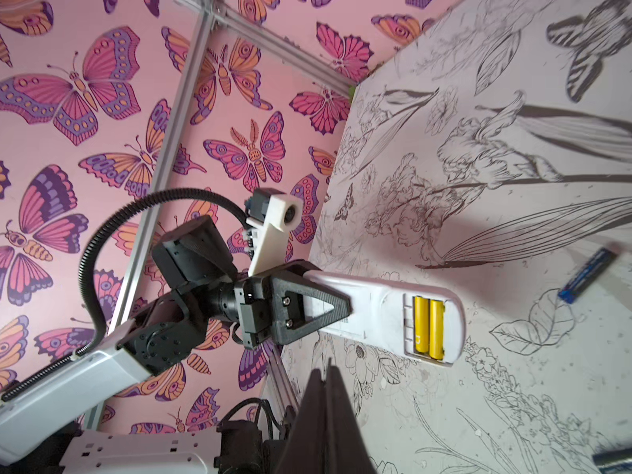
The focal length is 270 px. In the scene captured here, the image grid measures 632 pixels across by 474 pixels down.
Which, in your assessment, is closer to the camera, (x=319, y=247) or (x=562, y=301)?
(x=562, y=301)

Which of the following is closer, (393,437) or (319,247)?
(393,437)

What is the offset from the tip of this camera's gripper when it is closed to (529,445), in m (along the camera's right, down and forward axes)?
(0.156, 0.096, 0.101)

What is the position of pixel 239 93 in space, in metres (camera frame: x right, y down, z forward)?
(-0.193, -0.340, 0.675)

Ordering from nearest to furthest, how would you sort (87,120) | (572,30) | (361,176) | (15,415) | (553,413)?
(553,413)
(572,30)
(15,415)
(361,176)
(87,120)

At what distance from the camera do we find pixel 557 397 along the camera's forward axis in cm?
18.8

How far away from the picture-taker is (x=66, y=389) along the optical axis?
0.304m

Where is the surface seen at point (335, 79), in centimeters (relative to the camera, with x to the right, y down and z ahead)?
(5.3, -40.8, 72.7)

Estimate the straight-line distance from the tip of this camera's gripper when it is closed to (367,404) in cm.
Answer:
32.4

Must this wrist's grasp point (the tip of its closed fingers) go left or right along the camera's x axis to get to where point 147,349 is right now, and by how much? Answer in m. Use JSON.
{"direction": "left", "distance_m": 0.188}

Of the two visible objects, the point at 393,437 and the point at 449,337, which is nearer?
the point at 449,337

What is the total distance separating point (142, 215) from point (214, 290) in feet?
1.383

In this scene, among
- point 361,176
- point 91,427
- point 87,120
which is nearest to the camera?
point 361,176

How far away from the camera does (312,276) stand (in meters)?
0.263

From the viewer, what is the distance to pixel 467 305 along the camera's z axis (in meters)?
0.267

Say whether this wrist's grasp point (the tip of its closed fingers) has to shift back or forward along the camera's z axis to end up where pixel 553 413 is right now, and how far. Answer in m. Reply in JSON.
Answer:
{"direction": "forward", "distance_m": 0.093}

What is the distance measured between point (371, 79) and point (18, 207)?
0.805 meters

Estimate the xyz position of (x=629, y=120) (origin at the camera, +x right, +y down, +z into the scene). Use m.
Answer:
(0.227, -0.079, 0.185)

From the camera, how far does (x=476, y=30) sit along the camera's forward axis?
34.5 cm

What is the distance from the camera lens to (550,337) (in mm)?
199

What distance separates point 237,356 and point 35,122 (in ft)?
2.199

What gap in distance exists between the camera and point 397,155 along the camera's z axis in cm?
44.8

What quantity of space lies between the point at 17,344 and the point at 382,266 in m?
0.785

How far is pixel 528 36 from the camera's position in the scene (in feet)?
0.899

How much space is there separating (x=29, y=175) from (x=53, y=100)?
156mm

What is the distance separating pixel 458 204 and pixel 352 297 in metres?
0.174

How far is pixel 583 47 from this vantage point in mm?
223
